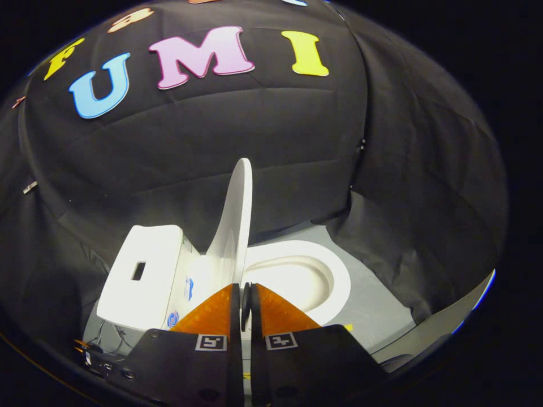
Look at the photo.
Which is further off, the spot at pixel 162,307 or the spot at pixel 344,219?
spot at pixel 344,219
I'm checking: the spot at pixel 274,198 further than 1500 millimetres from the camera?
No.
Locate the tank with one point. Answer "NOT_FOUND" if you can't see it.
141,277
